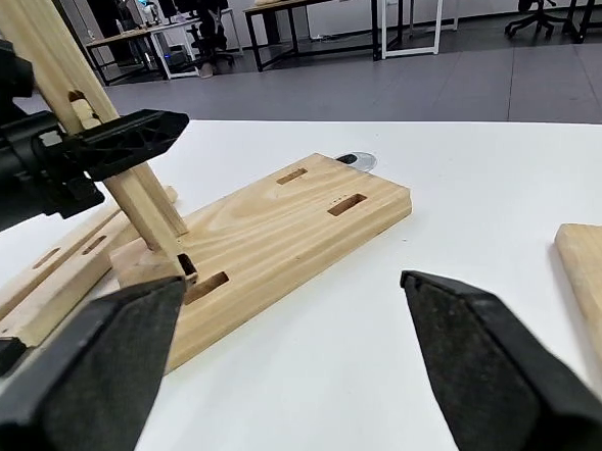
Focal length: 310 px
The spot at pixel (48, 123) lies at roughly 7.8 in from the camera.
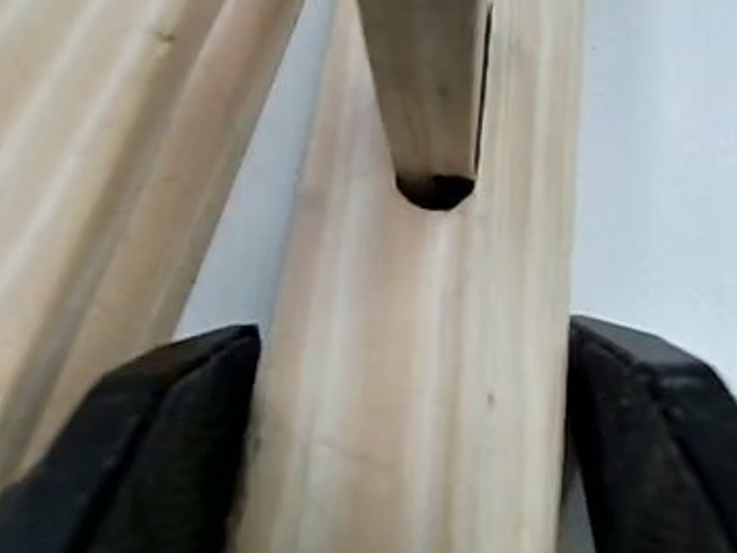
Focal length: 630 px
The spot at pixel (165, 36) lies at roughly 4.5 in from the camera.
